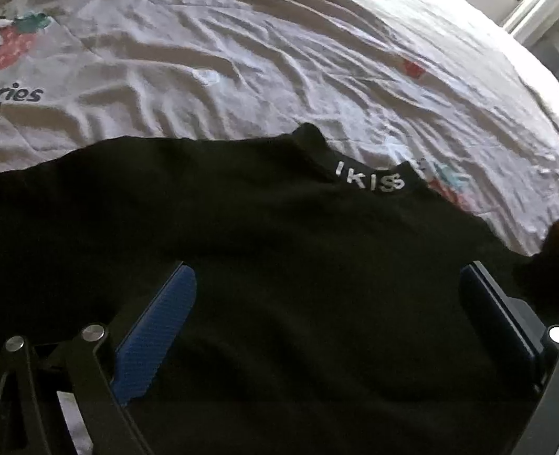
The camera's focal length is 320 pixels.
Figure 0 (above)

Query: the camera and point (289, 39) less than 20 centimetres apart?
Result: No
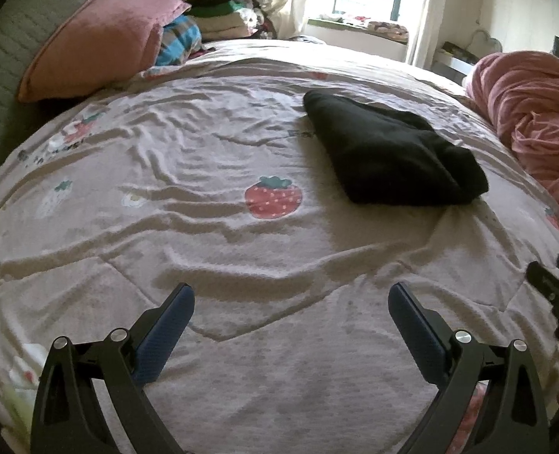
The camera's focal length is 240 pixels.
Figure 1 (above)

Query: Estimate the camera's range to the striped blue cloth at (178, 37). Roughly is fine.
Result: Around 56 centimetres
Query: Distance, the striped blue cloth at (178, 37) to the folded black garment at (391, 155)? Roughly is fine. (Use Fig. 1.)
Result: Around 80 centimetres
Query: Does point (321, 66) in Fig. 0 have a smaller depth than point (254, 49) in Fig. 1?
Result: Yes
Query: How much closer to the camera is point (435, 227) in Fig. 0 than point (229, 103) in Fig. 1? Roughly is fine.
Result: 6 centimetres
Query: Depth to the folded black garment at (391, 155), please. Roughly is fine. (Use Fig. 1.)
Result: Around 20 centimetres
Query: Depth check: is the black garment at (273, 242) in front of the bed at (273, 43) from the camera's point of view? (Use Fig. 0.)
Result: Yes
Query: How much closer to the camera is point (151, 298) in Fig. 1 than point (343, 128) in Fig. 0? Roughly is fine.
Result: 20 centimetres
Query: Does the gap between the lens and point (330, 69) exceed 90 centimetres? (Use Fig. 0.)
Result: No
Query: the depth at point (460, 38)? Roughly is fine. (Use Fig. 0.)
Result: Around 73 centimetres
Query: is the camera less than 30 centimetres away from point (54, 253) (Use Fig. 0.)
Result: Yes
